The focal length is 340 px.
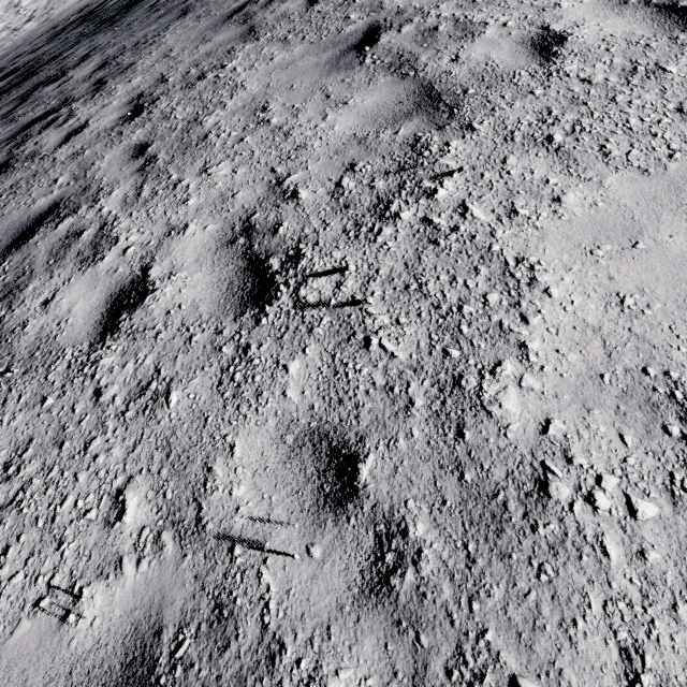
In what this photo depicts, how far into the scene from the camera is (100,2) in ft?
58.9

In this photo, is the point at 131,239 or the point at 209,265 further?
the point at 131,239

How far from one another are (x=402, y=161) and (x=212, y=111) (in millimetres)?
2616

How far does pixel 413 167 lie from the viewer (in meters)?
2.54

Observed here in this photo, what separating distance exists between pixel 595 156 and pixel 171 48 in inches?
281

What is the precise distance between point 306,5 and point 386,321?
236 inches

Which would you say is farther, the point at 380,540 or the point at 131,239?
the point at 131,239

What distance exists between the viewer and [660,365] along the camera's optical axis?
1.50 m

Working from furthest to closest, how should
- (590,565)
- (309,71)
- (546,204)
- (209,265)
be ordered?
(309,71)
(209,265)
(546,204)
(590,565)

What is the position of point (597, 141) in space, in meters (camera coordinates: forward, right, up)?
(2.28, 1.68, 1.34)

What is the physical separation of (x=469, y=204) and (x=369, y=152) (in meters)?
1.02

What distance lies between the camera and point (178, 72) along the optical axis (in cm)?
504

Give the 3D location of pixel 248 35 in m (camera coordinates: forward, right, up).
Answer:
(5.10, -1.41, 4.56)

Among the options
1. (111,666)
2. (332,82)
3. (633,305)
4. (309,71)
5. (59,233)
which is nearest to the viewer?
(111,666)

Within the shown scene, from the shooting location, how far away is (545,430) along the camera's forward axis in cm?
146

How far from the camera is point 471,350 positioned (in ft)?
5.64

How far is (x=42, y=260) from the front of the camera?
119 inches

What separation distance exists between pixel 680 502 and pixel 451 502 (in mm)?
804

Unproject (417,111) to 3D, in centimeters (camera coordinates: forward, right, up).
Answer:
(292, 62, 197)

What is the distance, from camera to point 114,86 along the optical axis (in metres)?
5.62

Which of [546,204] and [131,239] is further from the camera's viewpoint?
[131,239]

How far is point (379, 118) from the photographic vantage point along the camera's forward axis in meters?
2.99

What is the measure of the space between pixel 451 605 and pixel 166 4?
14.2 m
